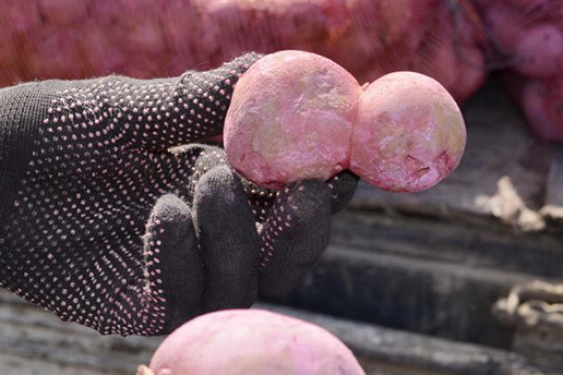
Give me the range from the camera to the potato tuber at (340, 125). (in millimeters) Format: JSON
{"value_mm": 494}

Which is closer to the camera if you compare the surface at (69, 276) and the surface at (248, 354)? Format: JSON
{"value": "surface at (248, 354)"}

For this image, determine the depth of the surface at (296, 120). (in millimeters) Format: JSON
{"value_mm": 491}

Between the surface at (264, 355) and the potato tuber at (340, 125), what's the distance? (in millimeters) Format: JSON
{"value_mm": 108}

For this image, is the surface at (264, 355) less than 330 millimeters away from the camera? Format: JSON
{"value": false}

